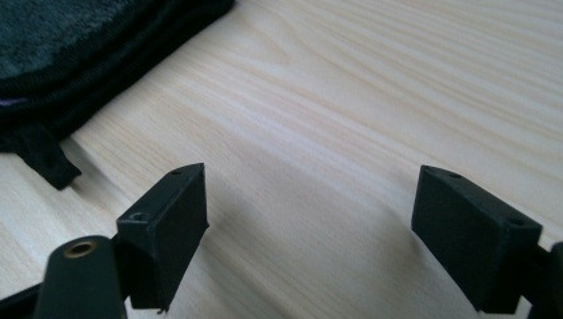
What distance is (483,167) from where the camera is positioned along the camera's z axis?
0.12 metres

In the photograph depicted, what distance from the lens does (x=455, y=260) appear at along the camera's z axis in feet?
0.24

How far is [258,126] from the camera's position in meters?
0.13

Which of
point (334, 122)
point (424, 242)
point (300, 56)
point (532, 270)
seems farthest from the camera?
point (300, 56)

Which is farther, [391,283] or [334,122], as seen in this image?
[334,122]

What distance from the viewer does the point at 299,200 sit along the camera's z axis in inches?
4.47

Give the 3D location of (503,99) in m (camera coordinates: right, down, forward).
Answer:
(0.106, -0.029, 0.137)

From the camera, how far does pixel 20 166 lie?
0.12 m

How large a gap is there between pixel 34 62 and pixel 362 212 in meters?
0.15

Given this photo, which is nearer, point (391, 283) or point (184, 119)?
point (391, 283)

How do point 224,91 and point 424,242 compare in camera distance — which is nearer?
point 424,242

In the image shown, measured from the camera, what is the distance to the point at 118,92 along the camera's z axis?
0.14m

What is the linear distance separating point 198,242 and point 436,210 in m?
0.07

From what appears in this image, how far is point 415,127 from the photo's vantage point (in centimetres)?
13.0

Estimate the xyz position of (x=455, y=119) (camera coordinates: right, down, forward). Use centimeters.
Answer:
(8.0, -1.8, 13.2)

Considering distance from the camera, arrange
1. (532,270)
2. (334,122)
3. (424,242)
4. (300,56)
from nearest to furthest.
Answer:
(532,270)
(424,242)
(334,122)
(300,56)

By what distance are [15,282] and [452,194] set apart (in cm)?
14.0

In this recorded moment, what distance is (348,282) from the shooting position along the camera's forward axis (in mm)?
99

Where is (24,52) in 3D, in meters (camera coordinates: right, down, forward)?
(-0.114, -0.048, 0.128)

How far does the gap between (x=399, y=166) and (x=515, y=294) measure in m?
0.06

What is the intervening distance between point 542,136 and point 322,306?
12.1 cm

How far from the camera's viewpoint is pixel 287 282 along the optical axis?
3.89 inches

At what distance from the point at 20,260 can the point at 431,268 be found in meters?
0.14
